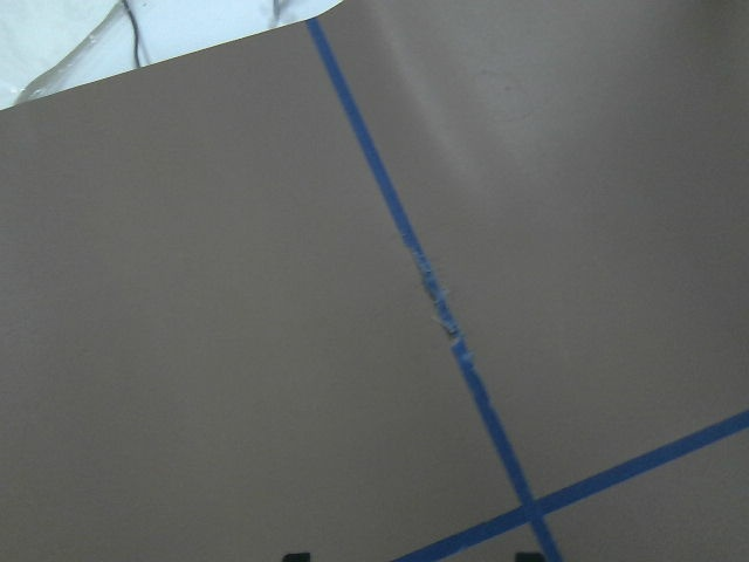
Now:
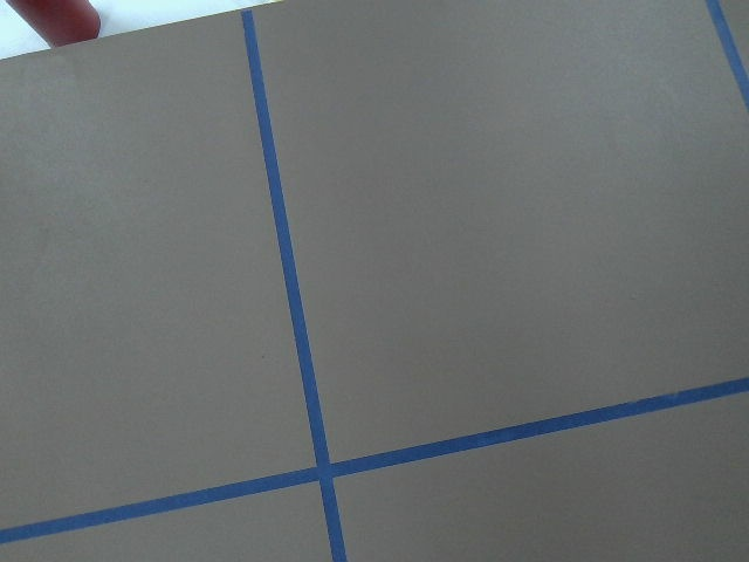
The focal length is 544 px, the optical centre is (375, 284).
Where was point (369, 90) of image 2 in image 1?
out of view
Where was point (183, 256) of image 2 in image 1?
out of view
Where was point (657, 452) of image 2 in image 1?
out of view
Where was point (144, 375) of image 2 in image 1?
out of view
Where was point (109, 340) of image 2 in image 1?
out of view
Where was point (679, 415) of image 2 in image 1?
out of view
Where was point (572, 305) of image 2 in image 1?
[212, 487]
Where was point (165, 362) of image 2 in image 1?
out of view
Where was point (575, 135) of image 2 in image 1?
[210, 273]
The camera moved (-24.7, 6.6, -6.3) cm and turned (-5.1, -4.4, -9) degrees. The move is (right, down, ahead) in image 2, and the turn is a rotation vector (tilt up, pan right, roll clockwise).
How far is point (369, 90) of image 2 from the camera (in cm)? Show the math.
Match in image 1: out of view, so can't triangulate
Estimated depth ≈ 46.6 cm
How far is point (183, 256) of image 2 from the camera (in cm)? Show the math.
Match in image 1: out of view, so can't triangulate
Estimated depth ≈ 44.5 cm
